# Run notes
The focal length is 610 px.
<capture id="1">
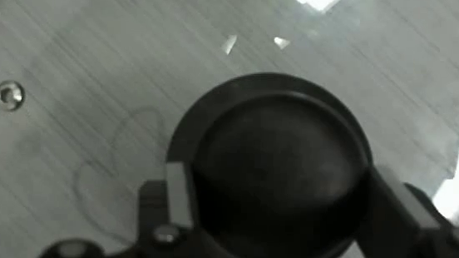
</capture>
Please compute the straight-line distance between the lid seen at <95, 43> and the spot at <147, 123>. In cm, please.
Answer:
around 3.7 centimetres
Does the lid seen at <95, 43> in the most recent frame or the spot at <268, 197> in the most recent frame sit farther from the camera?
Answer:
the lid seen at <95, 43> in the most recent frame
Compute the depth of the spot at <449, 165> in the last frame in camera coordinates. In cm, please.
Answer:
around 22.2 centimetres
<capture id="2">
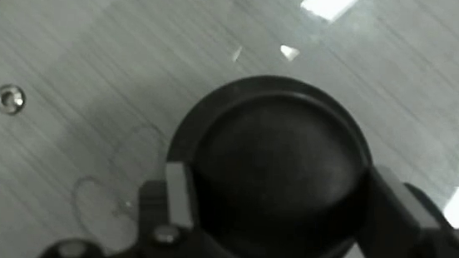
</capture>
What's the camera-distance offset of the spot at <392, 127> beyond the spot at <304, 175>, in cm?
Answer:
around 5.4 centimetres
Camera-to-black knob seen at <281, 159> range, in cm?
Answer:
around 16.0 centimetres
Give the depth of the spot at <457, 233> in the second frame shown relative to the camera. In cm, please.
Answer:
around 13.5 centimetres
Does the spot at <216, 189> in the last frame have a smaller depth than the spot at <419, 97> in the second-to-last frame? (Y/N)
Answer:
Y
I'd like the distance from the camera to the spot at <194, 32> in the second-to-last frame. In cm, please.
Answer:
around 22.7 centimetres
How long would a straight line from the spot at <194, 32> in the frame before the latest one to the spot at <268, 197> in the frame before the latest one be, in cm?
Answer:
around 9.0 centimetres
